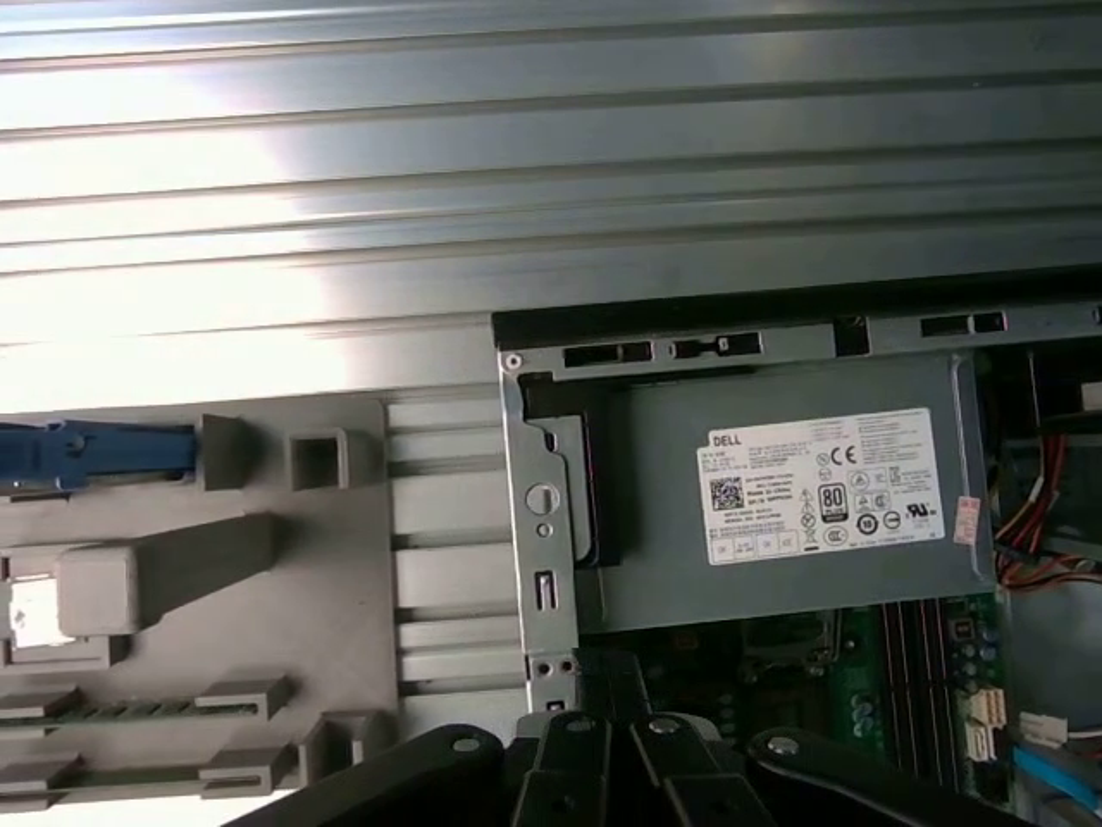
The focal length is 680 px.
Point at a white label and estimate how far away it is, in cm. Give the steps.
Position in the image: (789, 490)
Edges: (703, 499), (936, 472)
Size in the image = sqrt((936 - 703)^2 + (499 - 472)^2) = 235 px
True size: about 7.7 cm
Distance = focal length * true size / size in the image = 680 * 7.7 / 235 = 22.3 cm
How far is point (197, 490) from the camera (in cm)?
36.3
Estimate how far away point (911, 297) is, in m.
0.21
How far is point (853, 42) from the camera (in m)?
0.38
